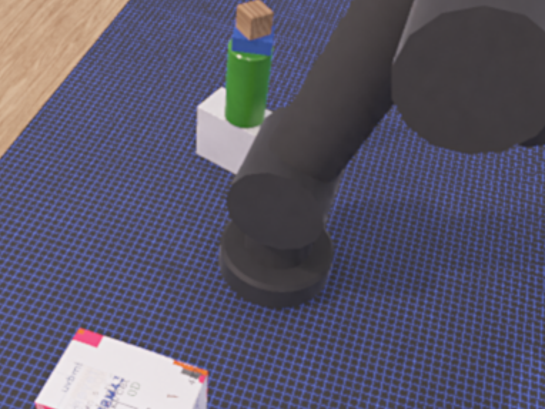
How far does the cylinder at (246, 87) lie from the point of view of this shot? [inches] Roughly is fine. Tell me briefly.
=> Along the camera's viewing axis, the cylinder at (246, 87) is 29 inches out.
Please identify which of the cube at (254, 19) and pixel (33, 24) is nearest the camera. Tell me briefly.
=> Depth-wise, of the cube at (254, 19) and pixel (33, 24), the nearer is the cube at (254, 19).
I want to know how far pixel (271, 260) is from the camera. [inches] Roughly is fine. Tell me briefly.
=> The distance from the camera to pixel (271, 260) is 27 inches.
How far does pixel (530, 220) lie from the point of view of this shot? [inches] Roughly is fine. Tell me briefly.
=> From where the picture was taken, pixel (530, 220) is about 32 inches away.
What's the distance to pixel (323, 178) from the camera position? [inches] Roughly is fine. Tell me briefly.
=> Measured from the camera, pixel (323, 178) is 23 inches away.
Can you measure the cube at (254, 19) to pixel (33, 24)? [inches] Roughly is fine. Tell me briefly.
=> Between the cube at (254, 19) and pixel (33, 24), the distance is 73 inches.
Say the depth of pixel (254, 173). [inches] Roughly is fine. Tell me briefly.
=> Measured from the camera, pixel (254, 173) is 23 inches away.
